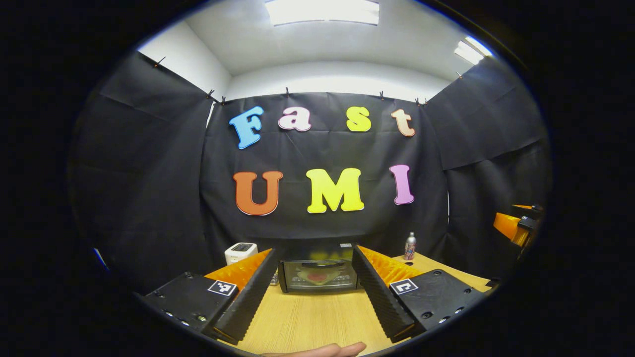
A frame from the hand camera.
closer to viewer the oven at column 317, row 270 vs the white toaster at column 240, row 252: The oven.
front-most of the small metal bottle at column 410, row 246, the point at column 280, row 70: The small metal bottle at column 410, row 246.
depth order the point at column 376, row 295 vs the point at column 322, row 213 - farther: The point at column 322, row 213.
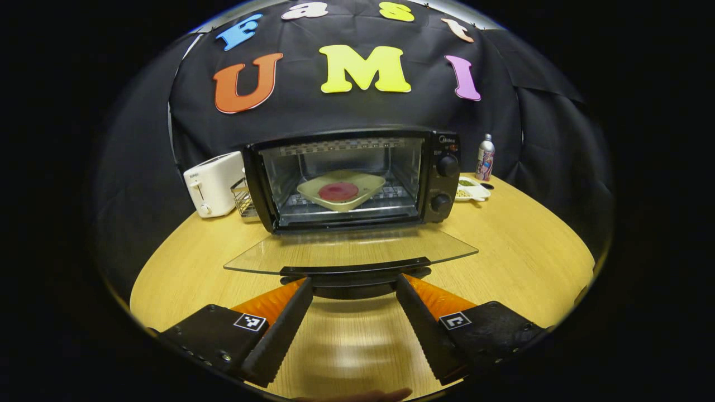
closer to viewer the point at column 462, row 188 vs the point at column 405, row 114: The point at column 462, row 188.
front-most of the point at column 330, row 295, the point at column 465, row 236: The point at column 330, row 295.
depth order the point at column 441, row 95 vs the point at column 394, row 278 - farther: The point at column 441, row 95.
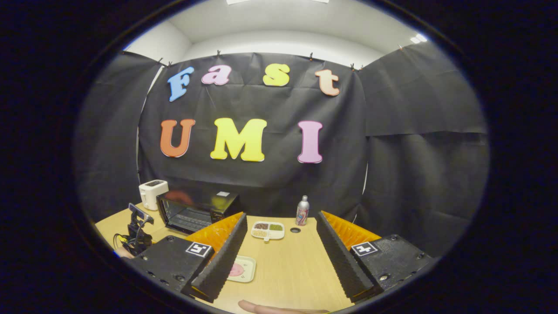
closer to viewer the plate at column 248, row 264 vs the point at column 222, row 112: The plate at column 248, row 264.
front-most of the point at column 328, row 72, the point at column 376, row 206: The point at column 376, row 206.
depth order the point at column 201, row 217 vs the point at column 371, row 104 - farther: The point at column 371, row 104.
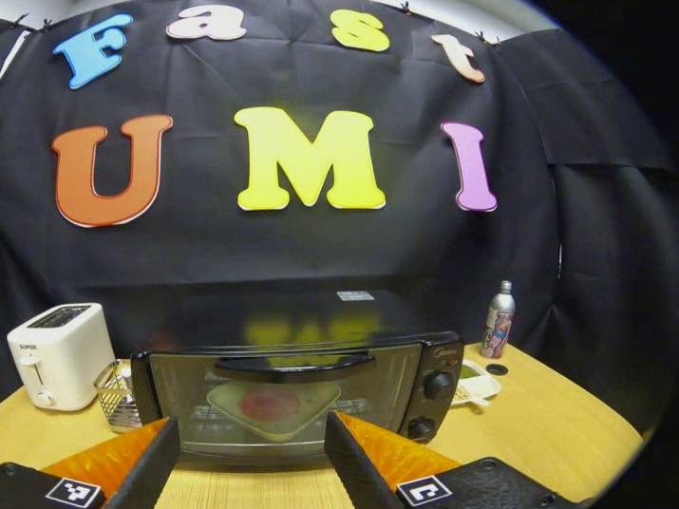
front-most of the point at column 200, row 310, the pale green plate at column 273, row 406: The pale green plate at column 273, row 406.
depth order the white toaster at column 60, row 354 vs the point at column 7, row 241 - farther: The point at column 7, row 241.
